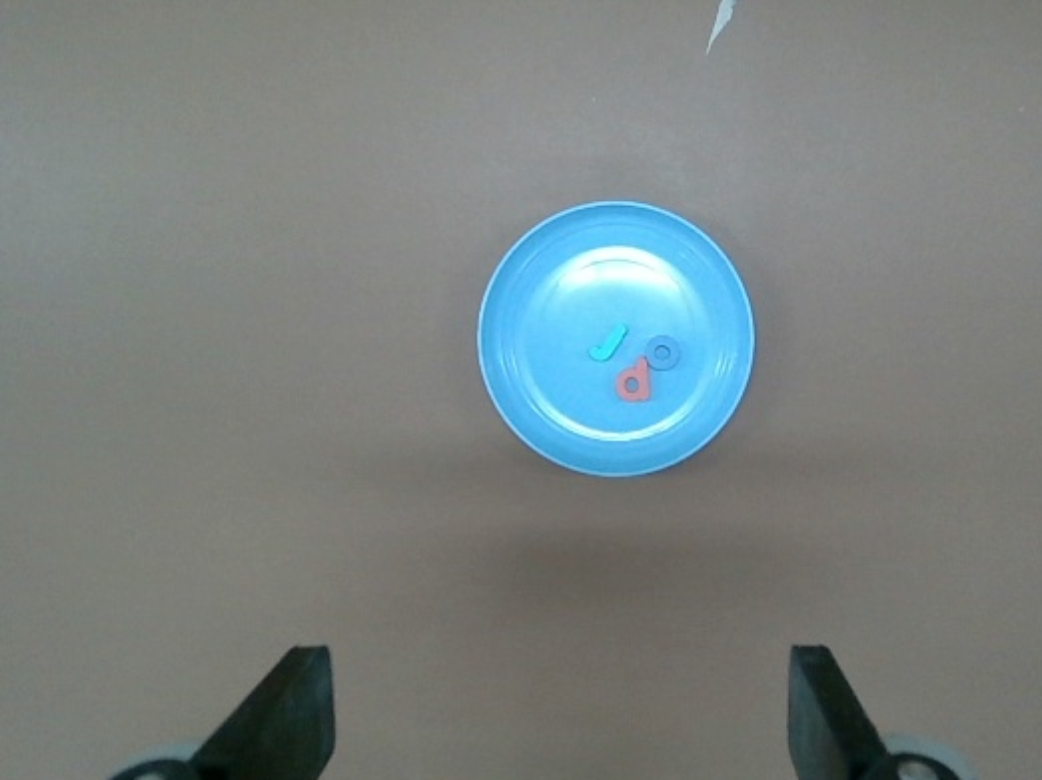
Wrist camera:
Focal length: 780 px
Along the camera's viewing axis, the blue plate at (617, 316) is 57 cm out.
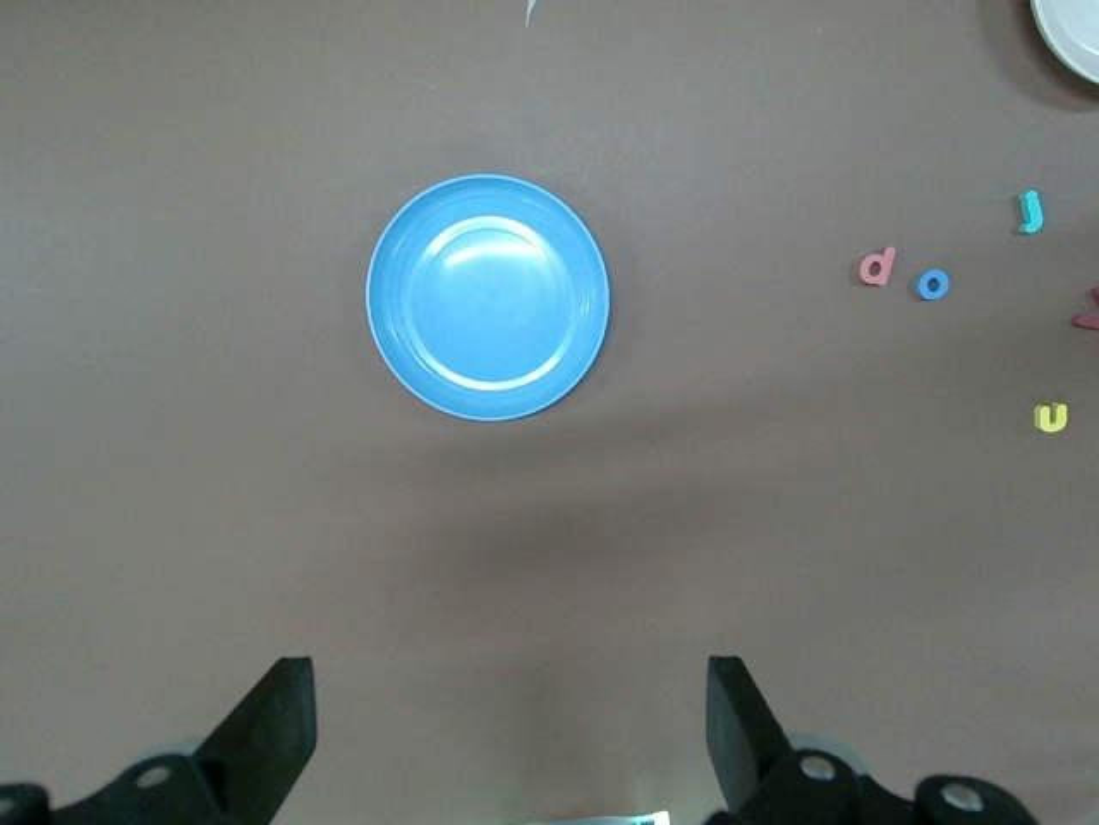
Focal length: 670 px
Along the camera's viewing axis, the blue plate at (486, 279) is 56 cm out.
